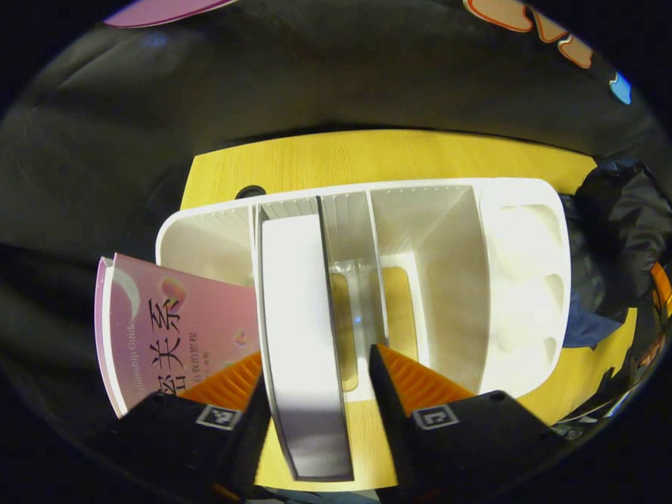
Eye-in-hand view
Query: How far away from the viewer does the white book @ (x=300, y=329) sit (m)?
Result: 0.098 m
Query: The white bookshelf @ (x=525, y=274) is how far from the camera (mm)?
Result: 161 mm
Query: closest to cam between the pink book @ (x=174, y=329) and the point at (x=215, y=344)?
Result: the pink book @ (x=174, y=329)
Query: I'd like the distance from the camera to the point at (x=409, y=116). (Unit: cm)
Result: 34.4 cm
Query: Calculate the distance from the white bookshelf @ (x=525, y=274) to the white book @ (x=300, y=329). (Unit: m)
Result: 0.187 m
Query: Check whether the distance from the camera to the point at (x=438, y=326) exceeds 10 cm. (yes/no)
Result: yes
